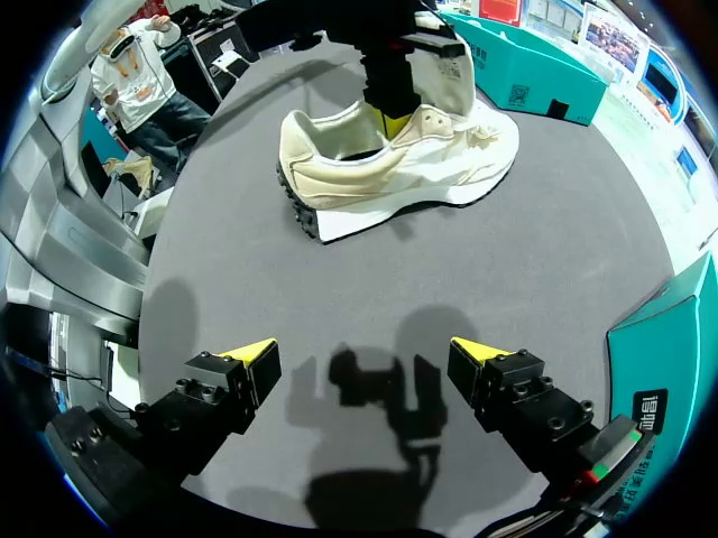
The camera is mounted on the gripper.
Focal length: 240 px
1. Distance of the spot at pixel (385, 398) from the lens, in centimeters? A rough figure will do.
18
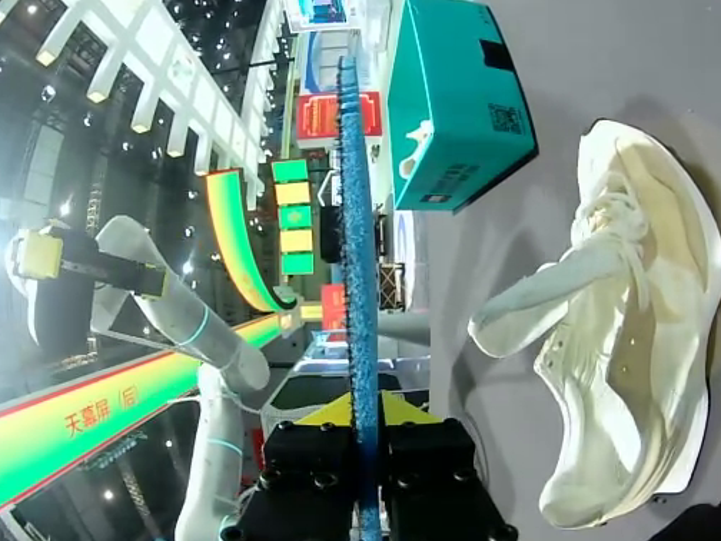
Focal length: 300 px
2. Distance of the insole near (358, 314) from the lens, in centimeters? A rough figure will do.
8
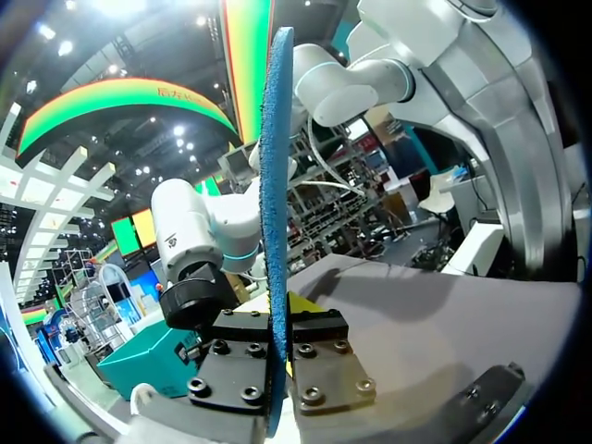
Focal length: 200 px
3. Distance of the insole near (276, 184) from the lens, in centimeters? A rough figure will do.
7
